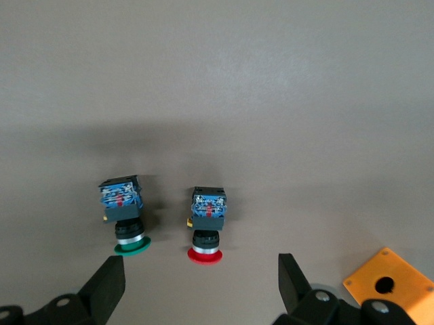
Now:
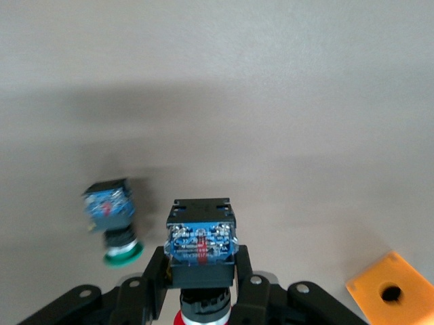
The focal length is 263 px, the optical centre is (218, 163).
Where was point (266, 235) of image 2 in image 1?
[265, 230]
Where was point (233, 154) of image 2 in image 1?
[234, 153]
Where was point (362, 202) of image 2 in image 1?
[353, 199]
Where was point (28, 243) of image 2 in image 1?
[44, 237]
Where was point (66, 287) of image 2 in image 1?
[76, 282]
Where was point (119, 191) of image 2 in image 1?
[130, 186]
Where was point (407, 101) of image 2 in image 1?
[387, 106]
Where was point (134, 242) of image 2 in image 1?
[142, 235]
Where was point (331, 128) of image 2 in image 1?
[321, 130]
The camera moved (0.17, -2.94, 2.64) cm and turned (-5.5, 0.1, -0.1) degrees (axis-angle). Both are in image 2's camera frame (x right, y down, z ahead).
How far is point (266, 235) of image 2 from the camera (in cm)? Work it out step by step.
In image 1: (265, 230)
Lens distortion: small
Without the rotation = (265, 230) rotated by (5.5, -0.1, 0.1) degrees = (264, 204)
Shift in y = 204 - 235 = -31 px
Pixels from centre = 204 - 163 = 41 px
Depth = (focal length * move down - pixels from centre * move ahead) / shift = (263 * (-2.94) - 41 * 2.64) / (-31) = (-773.22 - 108.24) / (-31) = -881.46 / (-31) = 28.4 cm
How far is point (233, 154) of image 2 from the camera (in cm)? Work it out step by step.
In image 1: (234, 153)
Lens distortion: small
Without the rotation = (234, 153) rotated by (5.5, -0.1, 0.1) degrees = (234, 128)
Shift in y = 128 - 154 = -26 px
Pixels from centre = 128 - 163 = -35 px
Depth = (focal length * move down - pixels from centre * move ahead) / shift = (263 * (-2.94) - (-35) * 2.64) / (-26) = (-773.22 - (-92.4)) / (-26) = -680.82 / (-26) = 26.2 cm
